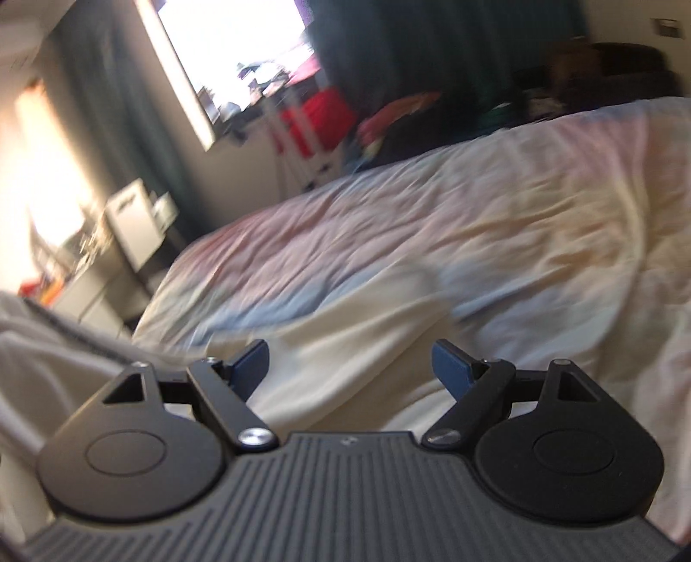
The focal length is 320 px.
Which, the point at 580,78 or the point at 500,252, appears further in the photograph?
the point at 580,78

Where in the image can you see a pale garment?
[39,346]

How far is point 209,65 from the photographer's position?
4.887ft

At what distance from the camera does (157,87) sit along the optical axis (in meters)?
1.457

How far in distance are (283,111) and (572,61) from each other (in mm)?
1370

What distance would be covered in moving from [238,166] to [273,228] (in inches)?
51.73

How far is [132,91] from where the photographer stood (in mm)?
1387

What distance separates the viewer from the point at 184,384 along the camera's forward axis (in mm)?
80

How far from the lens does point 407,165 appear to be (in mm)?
680

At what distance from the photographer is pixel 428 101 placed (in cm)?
131.0

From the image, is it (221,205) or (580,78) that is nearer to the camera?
(580,78)

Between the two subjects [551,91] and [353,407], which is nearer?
[353,407]

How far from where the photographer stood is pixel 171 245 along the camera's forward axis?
62.30 inches

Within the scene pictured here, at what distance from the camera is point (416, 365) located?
277 mm

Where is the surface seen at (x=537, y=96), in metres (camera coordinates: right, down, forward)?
(0.859, -0.820, 1.156)

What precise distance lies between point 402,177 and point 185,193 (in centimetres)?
165.3

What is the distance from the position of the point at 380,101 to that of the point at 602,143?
4.024ft

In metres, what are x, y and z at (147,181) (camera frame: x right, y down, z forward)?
(-1.294, -0.574, 1.678)

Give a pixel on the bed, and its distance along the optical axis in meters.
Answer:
[432,225], 0.472 meters
